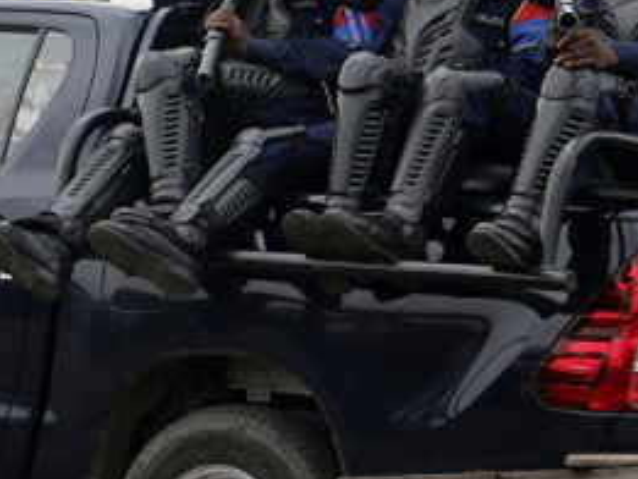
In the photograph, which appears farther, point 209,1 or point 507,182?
point 209,1

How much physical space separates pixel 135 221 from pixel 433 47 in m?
0.97

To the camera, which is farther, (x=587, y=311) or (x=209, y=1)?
(x=209, y=1)

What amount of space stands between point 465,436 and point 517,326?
0.29 metres

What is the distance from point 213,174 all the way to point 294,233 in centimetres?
37

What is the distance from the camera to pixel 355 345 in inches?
200

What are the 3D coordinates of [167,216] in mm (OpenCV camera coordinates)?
(-400, -61, 5329)

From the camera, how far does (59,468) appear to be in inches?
221

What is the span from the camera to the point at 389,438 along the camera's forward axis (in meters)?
5.00

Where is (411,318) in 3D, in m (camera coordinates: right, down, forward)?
(0.23, 0.19, 4.99)

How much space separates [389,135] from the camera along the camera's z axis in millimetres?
5220

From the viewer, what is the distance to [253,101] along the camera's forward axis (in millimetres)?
5792

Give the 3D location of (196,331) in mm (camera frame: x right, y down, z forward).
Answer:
(-325, 245, 5382)

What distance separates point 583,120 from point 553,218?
12.7 inches

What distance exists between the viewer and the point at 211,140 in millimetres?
5797

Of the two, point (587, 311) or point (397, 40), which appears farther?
point (397, 40)

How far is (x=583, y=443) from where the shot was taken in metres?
4.70

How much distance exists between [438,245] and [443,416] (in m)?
0.43

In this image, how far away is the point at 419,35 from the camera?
221 inches

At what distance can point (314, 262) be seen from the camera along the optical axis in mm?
5092

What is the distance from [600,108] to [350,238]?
76 cm
